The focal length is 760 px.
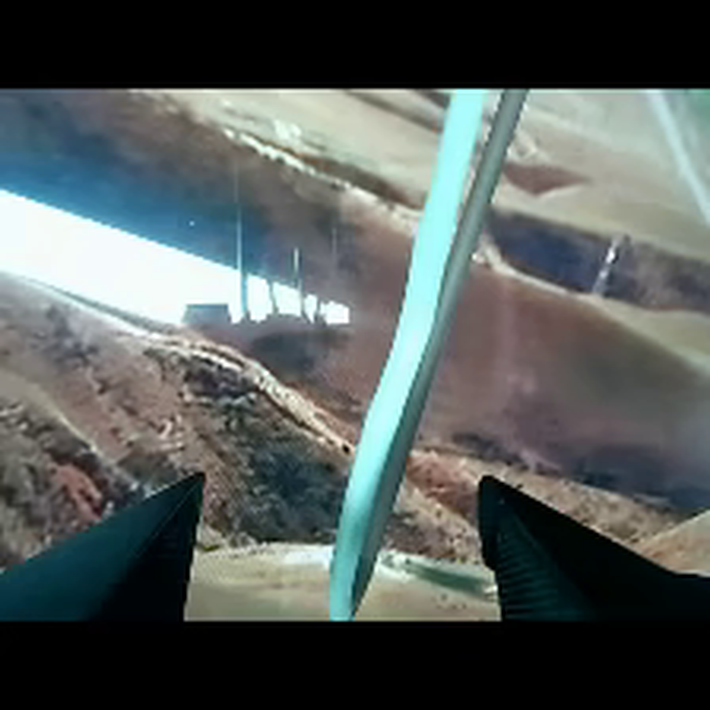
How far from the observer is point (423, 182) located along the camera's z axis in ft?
0.799

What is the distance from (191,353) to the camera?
25.1 cm

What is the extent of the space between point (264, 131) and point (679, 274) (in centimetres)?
14.5

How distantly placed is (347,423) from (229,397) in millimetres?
40

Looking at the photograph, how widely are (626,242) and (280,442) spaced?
0.133 metres

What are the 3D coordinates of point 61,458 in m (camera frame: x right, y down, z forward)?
(-0.091, 0.030, 0.256)

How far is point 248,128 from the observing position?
23.7cm

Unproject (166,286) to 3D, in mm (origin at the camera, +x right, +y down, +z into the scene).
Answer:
(-53, -26, 246)

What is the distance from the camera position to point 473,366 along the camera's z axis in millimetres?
259

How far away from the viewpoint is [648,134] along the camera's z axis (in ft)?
0.805

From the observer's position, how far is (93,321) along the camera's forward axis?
0.247 metres

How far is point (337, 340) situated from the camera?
0.829ft

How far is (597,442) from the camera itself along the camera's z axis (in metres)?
0.267

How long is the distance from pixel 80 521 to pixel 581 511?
176 mm

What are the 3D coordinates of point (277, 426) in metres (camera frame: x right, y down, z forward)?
(-0.018, 0.020, 0.258)

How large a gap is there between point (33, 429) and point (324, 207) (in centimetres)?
12.1

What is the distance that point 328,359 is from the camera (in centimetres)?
25.4

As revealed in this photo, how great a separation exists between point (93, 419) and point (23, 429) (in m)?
0.023
